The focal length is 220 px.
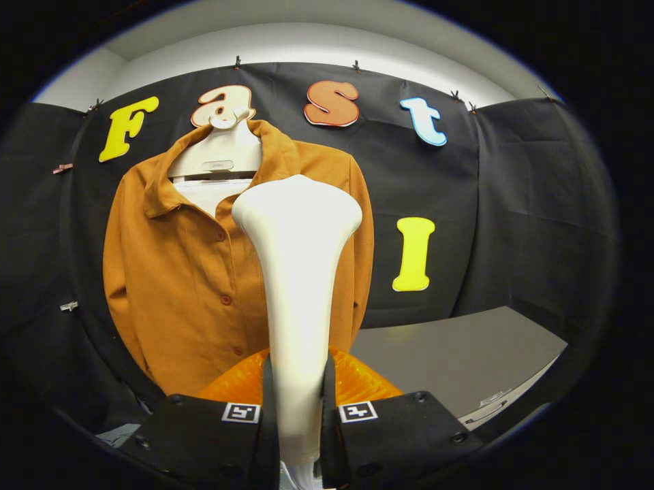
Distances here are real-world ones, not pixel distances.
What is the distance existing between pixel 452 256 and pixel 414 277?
200 mm

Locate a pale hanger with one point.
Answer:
[220, 152]

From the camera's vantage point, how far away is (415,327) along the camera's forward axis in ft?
1.40

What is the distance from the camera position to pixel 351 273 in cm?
28.8

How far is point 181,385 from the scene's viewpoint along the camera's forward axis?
0.25 meters

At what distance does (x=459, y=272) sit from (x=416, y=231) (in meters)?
0.32

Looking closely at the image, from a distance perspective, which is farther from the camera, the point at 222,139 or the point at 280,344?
the point at 222,139

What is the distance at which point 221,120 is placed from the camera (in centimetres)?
25.6

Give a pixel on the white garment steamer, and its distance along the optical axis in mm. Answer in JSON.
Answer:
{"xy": [296, 273], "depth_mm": 118}

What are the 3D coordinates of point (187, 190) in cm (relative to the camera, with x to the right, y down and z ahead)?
(-18.5, -8.8, 25.1)

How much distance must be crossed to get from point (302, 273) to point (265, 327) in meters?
0.20

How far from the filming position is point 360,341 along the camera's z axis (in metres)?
0.38

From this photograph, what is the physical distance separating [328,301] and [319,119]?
75.4 cm

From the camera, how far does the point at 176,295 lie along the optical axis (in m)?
0.25

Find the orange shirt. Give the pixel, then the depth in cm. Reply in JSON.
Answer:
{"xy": [180, 286], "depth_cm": 25.3}

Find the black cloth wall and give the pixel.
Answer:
(507,205)

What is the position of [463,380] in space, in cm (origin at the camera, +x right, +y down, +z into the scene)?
(22.7, 23.6, 23.6)

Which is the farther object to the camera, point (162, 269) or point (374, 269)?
point (374, 269)

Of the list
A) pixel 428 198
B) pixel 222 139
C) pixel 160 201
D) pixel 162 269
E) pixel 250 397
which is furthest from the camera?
pixel 428 198

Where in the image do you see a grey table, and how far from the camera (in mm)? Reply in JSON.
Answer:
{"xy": [458, 361], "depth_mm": 290}

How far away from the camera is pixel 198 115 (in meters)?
0.56

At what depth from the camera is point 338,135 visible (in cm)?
67.7
